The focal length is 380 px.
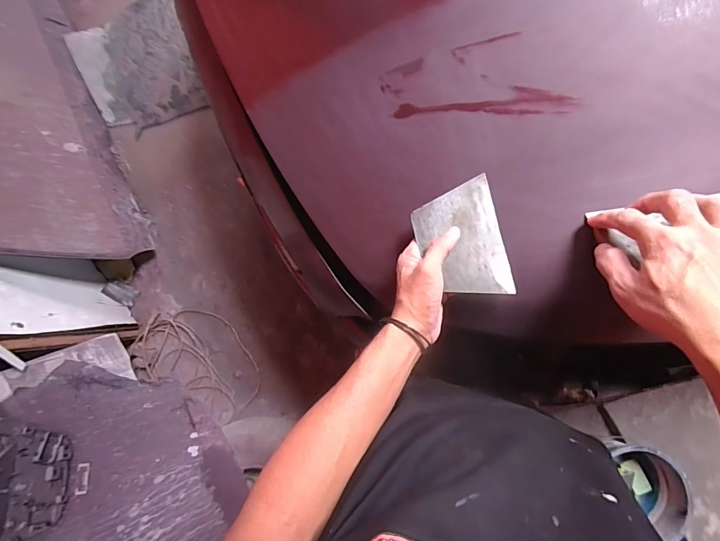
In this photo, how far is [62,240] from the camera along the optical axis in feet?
3.69

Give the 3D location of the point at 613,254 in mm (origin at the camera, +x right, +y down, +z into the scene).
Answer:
(249, -16, 376)

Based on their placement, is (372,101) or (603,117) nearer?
(603,117)

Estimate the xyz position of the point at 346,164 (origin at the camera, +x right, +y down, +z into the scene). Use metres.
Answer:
(-0.019, -0.146, 0.533)

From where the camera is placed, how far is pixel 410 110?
491 millimetres

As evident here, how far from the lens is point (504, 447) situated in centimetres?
31.4

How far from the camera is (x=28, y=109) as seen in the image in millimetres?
1118

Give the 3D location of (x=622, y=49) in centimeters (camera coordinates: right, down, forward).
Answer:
(28.7, -24.2, 42.0)

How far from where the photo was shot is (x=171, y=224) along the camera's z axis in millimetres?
1366

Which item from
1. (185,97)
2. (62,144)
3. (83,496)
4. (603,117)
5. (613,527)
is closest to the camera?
(613,527)

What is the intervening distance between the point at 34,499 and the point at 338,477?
0.79 metres

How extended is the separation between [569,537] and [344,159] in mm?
459

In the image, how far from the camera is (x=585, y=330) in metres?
0.67

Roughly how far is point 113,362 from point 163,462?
31.4 centimetres

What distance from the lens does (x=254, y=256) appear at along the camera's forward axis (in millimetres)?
1386

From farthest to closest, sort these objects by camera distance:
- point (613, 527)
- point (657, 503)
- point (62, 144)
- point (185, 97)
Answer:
point (185, 97)
point (62, 144)
point (657, 503)
point (613, 527)

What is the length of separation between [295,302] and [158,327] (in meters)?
0.47

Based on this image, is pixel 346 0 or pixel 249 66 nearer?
pixel 346 0

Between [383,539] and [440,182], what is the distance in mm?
386

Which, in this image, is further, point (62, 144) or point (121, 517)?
point (62, 144)

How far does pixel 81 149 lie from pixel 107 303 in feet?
1.64

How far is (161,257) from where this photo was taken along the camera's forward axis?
1.37 metres

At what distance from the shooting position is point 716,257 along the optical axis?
314mm
